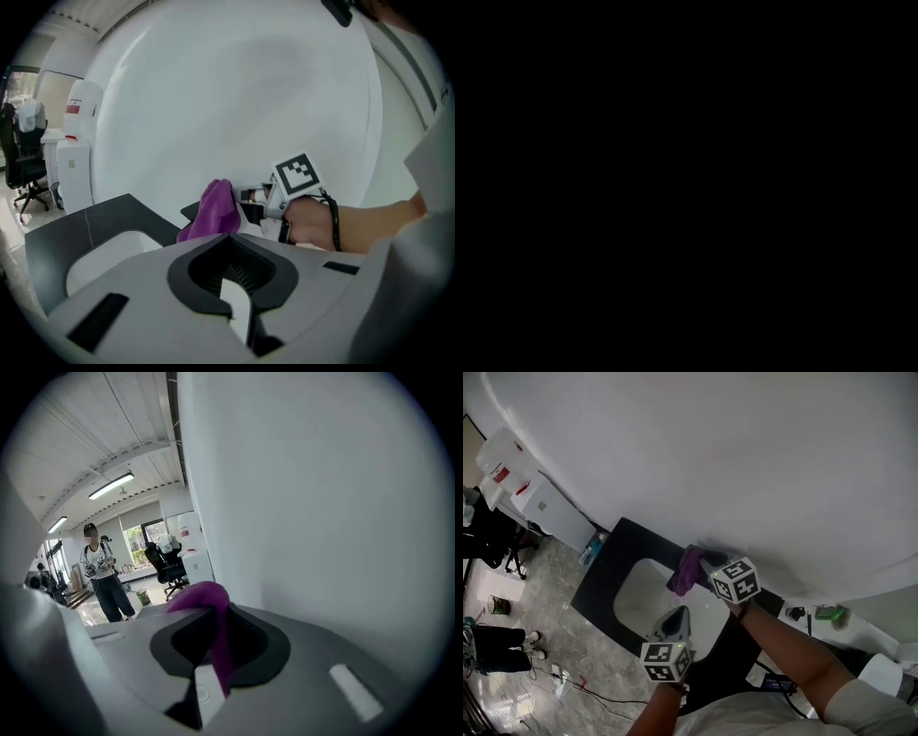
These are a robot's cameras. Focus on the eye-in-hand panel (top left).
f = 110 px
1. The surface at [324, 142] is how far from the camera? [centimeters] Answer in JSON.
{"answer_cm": 24}
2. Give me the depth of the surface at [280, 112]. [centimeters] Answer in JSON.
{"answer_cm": 25}
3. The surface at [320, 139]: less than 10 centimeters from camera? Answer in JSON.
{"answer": false}
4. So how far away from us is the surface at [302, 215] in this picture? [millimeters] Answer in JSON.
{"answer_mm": 145}
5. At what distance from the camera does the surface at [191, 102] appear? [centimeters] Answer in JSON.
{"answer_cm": 29}
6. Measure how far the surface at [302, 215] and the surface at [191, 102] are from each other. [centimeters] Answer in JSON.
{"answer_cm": 42}
